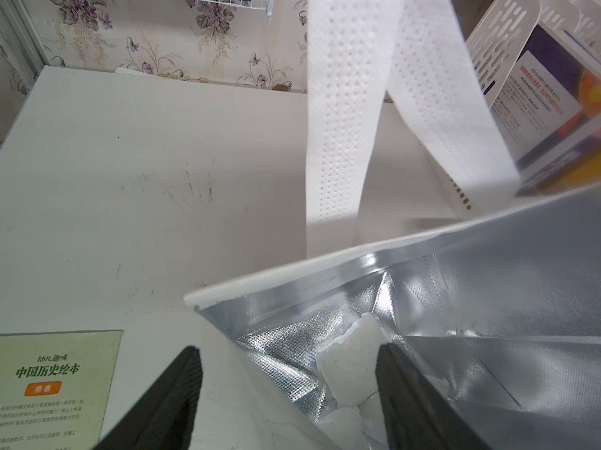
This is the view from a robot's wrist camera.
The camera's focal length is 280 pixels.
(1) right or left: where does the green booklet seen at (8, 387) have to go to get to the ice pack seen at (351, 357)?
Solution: Right
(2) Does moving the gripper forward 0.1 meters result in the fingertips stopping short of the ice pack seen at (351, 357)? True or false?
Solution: True
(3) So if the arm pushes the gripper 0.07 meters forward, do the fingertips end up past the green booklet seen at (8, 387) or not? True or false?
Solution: False
